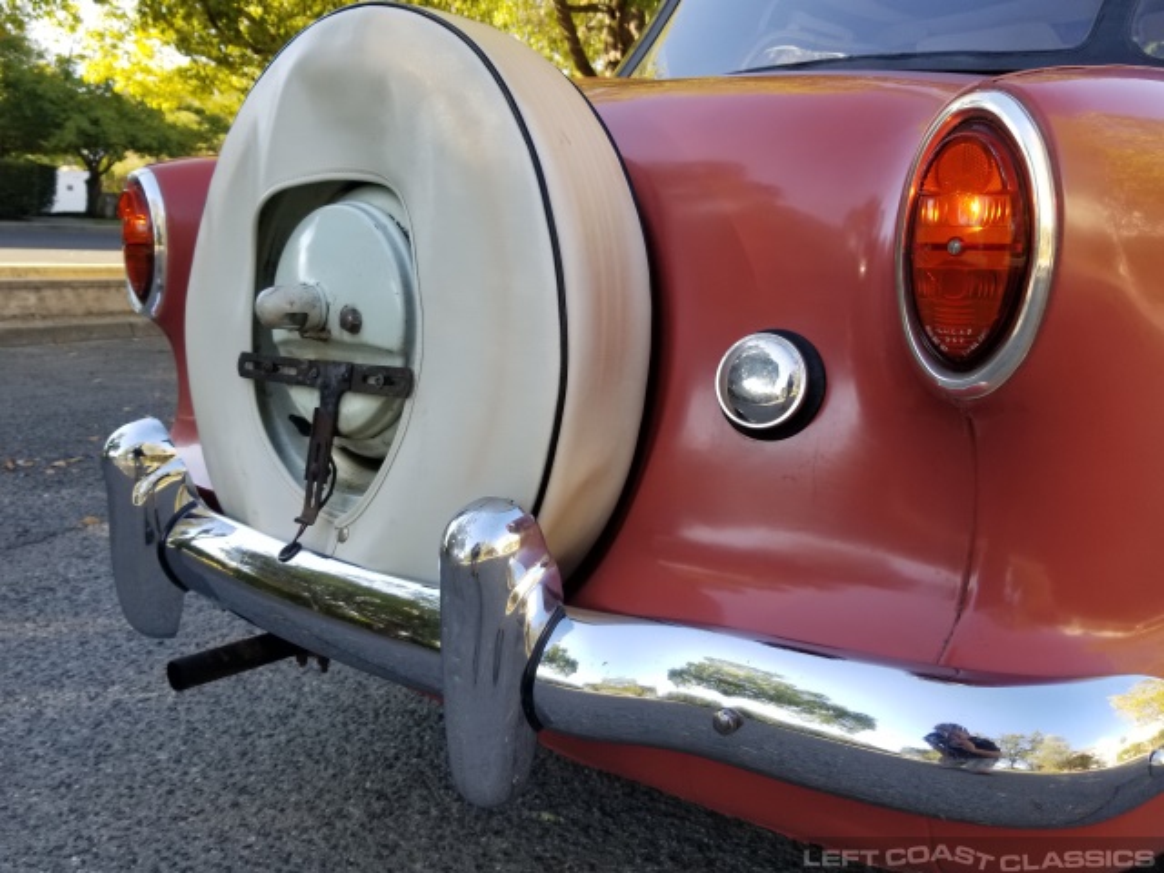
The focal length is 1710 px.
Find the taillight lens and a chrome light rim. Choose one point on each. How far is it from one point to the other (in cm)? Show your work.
Taillight lens: at (968, 244), depth: about 114.4 cm
Chrome light rim: at (1039, 244), depth: about 111.1 cm
Gap across the image: about 3.9 cm
Depth gap = 114.4 - 111.1 = 3.3 cm
Total distance = sqrt(gap across the image^2 + depth gap^2) = sqrt(3.9^2 + 3.3^2) = 5.1 cm
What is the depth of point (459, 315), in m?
1.301
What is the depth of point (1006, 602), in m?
1.166
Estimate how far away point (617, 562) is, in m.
1.351
